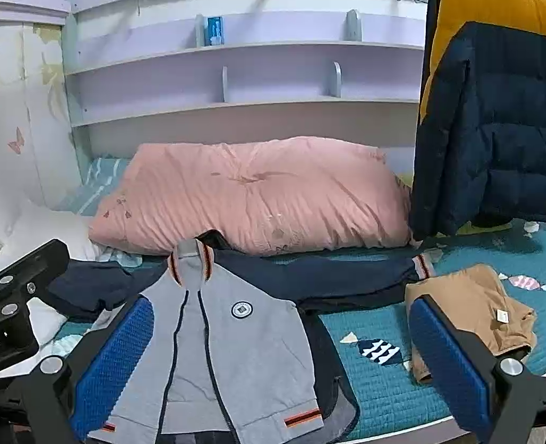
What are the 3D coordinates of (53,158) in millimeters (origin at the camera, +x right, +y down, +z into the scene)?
(-930, -255, 1150)

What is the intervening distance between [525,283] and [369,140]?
0.931 metres

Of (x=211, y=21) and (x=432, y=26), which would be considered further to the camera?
(x=211, y=21)

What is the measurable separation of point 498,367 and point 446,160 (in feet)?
2.419

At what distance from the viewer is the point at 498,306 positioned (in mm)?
553

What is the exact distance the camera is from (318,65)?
4.174 feet

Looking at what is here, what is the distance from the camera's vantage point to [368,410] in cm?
50.0

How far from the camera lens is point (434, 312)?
0.342ft

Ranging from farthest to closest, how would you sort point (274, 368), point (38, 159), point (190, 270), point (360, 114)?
point (360, 114) → point (38, 159) → point (190, 270) → point (274, 368)

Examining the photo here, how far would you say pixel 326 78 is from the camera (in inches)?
51.15

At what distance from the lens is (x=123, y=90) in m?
1.283

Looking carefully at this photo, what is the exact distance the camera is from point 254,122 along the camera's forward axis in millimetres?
1364

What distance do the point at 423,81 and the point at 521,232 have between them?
27.27 inches

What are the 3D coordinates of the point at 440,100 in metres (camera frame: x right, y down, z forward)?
(0.369, -0.265, 0.623)

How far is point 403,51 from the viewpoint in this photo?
4.037ft

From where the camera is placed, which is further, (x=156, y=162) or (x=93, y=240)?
(x=156, y=162)

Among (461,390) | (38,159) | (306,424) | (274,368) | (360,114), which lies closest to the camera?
(461,390)

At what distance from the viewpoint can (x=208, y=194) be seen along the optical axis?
934 millimetres

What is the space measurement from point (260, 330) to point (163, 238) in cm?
39.3

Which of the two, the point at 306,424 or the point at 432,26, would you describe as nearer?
the point at 306,424

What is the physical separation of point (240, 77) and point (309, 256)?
2.675 ft

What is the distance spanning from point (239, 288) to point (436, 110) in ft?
2.075

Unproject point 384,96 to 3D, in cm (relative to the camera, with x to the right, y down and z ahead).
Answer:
(49.4, -55.0, 132.0)
